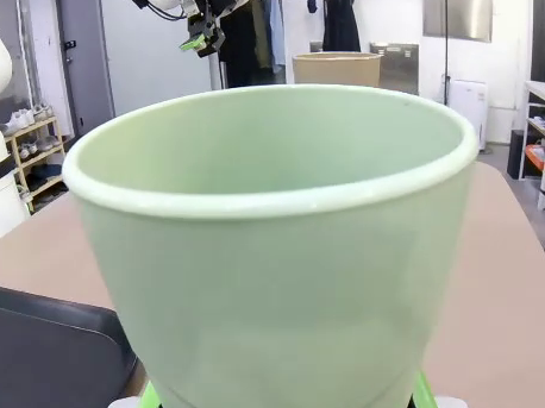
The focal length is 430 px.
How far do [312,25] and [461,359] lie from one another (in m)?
3.627

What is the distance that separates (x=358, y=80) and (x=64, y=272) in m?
0.323

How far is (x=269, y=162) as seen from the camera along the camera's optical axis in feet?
0.414

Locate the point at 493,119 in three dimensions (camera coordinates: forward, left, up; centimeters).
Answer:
(338.0, -190.0, 76.6)

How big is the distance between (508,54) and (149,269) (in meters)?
3.889

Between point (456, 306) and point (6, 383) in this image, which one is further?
point (456, 306)

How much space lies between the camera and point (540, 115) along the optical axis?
2.445m

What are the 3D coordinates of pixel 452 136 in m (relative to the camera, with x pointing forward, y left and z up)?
(0.084, -0.037, 0.015)

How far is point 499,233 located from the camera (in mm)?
377

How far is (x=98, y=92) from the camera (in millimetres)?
4402

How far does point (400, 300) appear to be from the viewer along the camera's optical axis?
0.065 metres

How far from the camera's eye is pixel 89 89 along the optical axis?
14.488 ft

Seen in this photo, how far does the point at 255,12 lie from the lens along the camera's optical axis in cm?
336.3

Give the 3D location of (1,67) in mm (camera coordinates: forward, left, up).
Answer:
(591, 442, 233)

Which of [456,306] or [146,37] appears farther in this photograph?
[146,37]

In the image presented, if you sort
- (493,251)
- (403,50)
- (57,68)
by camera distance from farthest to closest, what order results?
(57,68) → (403,50) → (493,251)

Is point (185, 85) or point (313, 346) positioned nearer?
point (313, 346)

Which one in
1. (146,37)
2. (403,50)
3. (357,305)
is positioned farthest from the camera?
(146,37)

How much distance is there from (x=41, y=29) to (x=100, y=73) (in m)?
0.901

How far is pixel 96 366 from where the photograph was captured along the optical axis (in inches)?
9.72

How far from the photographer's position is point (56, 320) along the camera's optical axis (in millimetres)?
293

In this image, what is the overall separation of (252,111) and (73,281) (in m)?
0.303

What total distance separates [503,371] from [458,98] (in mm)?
3539
